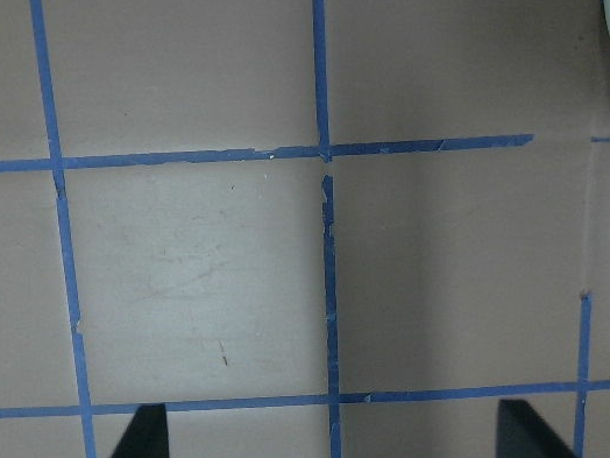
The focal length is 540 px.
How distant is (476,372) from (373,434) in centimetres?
11.6

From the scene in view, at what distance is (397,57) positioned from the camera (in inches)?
18.22

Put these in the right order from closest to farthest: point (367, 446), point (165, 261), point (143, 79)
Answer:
point (143, 79)
point (165, 261)
point (367, 446)

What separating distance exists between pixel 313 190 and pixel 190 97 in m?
0.135

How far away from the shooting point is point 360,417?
20.81 inches

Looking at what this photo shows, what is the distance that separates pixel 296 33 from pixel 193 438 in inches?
15.36

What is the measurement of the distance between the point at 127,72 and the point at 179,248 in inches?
6.29

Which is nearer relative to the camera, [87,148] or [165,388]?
[87,148]

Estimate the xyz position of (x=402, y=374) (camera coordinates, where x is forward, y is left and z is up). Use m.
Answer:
(0.521, -0.093, -0.139)

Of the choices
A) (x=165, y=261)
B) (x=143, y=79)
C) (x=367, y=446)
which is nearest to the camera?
(x=143, y=79)

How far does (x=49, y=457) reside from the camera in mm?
524

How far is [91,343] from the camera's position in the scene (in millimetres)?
503

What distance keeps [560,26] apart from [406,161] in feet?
0.558

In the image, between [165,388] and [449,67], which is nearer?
[449,67]

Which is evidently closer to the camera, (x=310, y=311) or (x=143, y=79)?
(x=143, y=79)

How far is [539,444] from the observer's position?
0.123 m

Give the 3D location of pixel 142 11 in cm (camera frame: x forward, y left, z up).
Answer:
(44.6, 13.6, 18.3)

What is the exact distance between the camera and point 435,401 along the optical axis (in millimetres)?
528

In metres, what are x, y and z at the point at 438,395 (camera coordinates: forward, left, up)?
(0.527, -0.128, -0.160)

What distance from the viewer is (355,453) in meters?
0.536

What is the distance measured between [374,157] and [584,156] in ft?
0.613

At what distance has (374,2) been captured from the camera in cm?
45.3

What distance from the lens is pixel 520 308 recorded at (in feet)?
1.682
